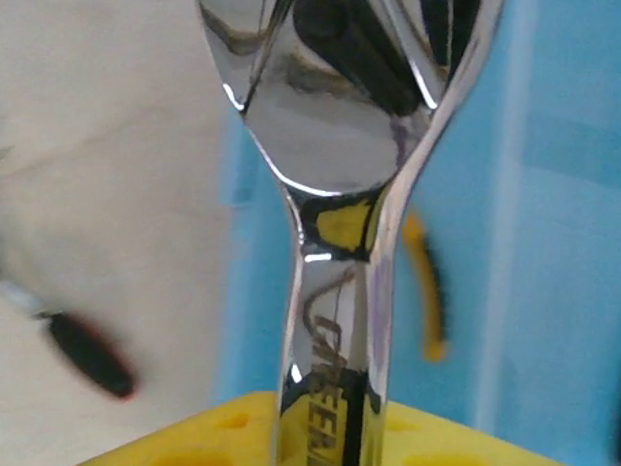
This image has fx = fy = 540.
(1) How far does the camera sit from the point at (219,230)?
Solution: ~29.1 centimeters
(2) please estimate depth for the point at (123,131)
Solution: ~30.9 centimeters
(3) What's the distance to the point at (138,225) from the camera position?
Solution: ~30.3 centimeters
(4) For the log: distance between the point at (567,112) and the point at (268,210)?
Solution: ~14.9 centimeters
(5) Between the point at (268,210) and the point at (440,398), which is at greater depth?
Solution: the point at (440,398)
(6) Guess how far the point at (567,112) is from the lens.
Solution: ~25.0 centimeters
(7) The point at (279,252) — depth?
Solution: ~23.9 centimeters
